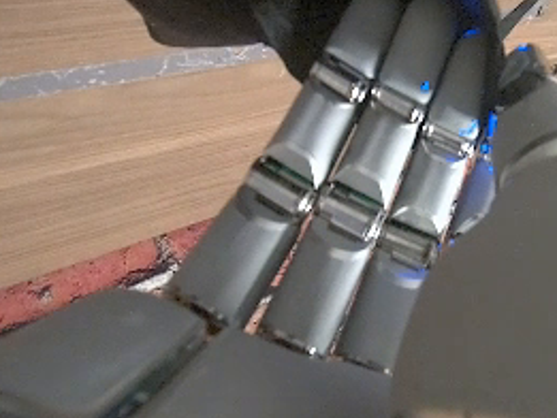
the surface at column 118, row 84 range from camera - 35 centimetres
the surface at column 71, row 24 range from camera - 29 centimetres
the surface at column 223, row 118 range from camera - 43 centimetres
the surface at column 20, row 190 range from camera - 40 centimetres
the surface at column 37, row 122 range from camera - 35 centimetres
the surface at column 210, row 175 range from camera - 51 centimetres
